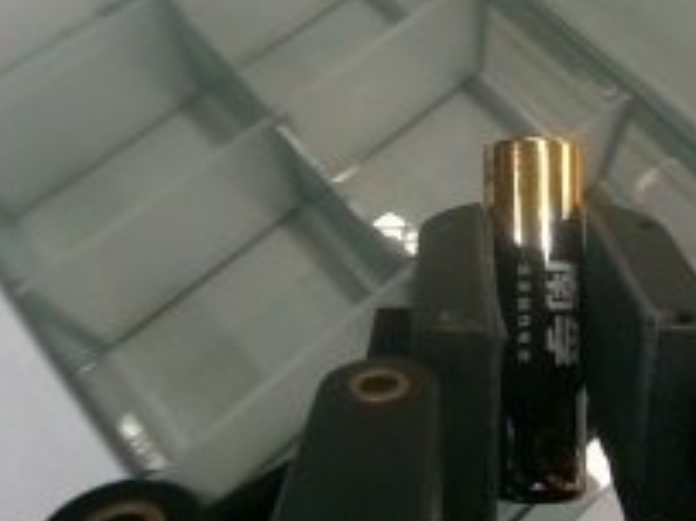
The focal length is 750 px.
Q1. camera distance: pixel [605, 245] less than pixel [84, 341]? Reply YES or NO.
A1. YES

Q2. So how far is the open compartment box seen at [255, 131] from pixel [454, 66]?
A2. The Euclidean distance from the open compartment box seen at [255, 131] to pixel [454, 66] measures 2.5 in.

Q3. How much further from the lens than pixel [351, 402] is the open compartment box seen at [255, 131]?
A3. Measured from the camera, the open compartment box seen at [255, 131] sits behind pixel [351, 402] by 3.8 in.

